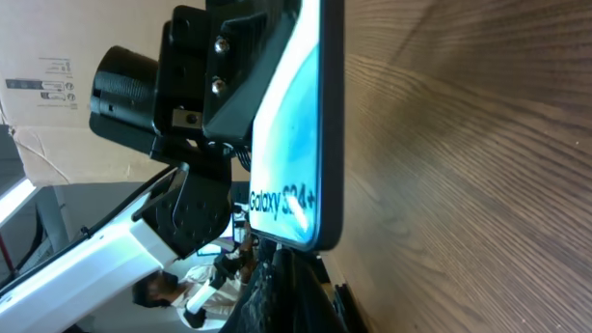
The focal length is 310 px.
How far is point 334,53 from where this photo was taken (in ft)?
0.27

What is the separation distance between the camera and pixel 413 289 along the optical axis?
13.03 inches

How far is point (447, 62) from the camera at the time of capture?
272 millimetres

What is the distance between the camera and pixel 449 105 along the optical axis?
0.27m

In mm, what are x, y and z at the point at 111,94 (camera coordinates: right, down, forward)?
(-131, -51, 219)

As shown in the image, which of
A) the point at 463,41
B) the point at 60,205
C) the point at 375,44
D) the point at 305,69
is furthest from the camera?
the point at 60,205

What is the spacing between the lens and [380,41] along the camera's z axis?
1.272ft

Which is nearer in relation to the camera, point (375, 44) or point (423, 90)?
point (423, 90)

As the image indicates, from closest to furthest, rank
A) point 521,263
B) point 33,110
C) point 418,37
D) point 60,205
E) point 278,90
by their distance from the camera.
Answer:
1. point 278,90
2. point 521,263
3. point 418,37
4. point 33,110
5. point 60,205

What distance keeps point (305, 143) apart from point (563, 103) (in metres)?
0.18

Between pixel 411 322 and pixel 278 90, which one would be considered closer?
pixel 278 90

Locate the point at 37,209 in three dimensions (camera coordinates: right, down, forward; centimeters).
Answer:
(-250.8, 42.0, 298.6)

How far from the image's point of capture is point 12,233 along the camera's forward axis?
9.264 feet

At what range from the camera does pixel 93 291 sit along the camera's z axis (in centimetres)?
28.7

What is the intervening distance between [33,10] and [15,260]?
129.87 inches

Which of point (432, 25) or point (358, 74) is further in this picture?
point (358, 74)

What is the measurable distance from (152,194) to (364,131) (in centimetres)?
28.3

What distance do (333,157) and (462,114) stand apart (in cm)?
22.4

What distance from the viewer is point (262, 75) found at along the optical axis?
12.2cm

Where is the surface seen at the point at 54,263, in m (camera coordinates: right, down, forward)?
(-0.223, 0.090, 0.285)

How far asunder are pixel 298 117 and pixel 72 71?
29.94 inches

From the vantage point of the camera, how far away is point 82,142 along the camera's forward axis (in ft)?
2.30

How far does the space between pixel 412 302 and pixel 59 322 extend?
0.35 m
